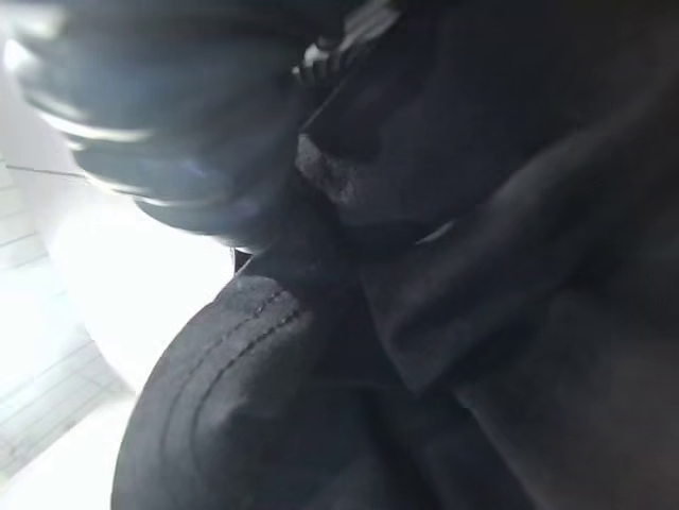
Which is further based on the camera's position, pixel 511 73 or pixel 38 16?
pixel 511 73

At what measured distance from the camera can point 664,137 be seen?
55 millimetres

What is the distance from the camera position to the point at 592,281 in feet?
0.212

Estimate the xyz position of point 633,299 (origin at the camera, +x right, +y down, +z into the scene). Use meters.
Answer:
(0.056, 0.005, 0.059)

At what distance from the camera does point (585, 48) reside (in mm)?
67

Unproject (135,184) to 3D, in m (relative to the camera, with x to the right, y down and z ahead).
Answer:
(-0.028, -0.013, 0.050)

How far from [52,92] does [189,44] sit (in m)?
0.017

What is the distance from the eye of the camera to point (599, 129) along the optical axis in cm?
6.3

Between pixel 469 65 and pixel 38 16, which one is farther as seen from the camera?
pixel 469 65

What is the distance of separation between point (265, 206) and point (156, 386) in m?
0.038

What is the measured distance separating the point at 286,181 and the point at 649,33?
77 mm

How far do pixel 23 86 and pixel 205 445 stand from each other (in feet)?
0.179

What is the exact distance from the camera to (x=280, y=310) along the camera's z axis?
65mm

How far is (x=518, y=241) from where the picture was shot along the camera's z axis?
0.067 metres

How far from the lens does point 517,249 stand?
0.219 feet

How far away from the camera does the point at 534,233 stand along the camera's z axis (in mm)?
67

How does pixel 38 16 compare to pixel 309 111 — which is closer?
pixel 38 16

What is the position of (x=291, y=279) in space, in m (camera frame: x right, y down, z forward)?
(-0.007, 0.002, 0.070)

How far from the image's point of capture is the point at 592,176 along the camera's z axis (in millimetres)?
62

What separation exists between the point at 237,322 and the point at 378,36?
6.3 cm

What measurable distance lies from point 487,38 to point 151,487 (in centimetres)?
10.7
